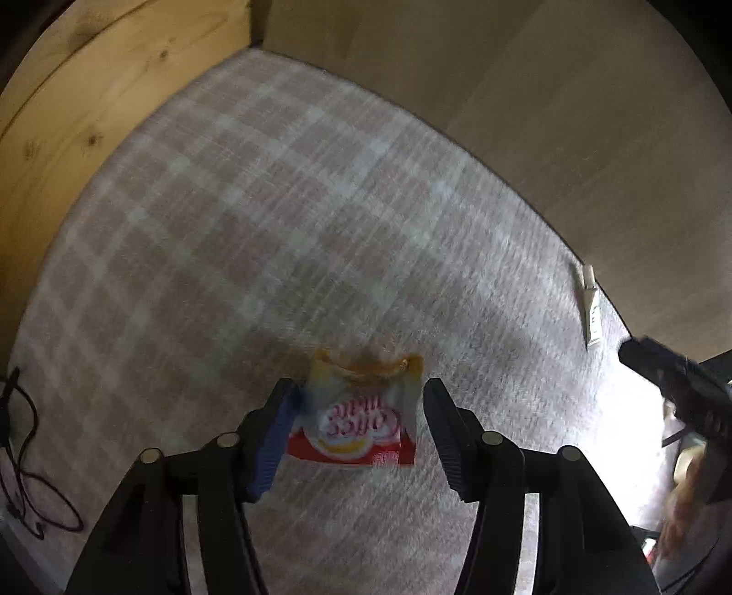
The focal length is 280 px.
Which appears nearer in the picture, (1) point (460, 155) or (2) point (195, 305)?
(2) point (195, 305)

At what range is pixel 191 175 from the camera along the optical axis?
13.9 centimetres

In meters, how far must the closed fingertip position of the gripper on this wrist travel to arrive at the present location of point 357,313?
0.034

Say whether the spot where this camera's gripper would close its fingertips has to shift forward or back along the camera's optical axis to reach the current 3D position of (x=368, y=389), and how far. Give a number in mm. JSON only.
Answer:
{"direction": "back", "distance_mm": 22}

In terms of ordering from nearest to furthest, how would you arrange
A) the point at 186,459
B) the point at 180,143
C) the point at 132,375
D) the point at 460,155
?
the point at 186,459 < the point at 132,375 < the point at 180,143 < the point at 460,155

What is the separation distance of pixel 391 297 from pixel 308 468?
10.2cm

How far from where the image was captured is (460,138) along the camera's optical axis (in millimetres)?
173

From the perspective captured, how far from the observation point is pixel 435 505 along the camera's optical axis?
135mm

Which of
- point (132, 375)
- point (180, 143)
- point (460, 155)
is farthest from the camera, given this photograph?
point (460, 155)

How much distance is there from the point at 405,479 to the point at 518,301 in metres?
0.133

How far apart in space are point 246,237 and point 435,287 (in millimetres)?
109

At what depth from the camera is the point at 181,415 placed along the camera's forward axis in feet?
0.386

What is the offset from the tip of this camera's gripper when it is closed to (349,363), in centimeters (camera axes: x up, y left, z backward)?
(0.6, 0.7, -1.0)

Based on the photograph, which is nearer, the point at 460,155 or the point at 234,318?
the point at 234,318

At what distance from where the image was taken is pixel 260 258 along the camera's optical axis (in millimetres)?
140

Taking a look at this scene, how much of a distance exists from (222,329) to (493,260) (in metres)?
0.168

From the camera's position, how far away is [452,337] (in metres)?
0.154

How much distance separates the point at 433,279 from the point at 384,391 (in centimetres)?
7.6

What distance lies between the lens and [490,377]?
0.509ft

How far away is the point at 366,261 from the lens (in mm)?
151

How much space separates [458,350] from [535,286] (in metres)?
0.081

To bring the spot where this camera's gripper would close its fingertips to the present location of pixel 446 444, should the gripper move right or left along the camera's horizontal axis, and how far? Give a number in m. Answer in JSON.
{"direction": "right", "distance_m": 0.027}

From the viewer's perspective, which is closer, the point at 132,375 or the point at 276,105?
the point at 132,375

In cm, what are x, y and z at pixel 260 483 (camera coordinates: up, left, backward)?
(-4.9, 2.9, -6.3)

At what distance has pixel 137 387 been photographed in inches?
4.46

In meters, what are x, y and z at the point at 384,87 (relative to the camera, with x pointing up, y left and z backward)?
(0.166, -0.015, -0.166)

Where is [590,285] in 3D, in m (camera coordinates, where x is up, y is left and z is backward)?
(0.017, -0.189, -0.179)
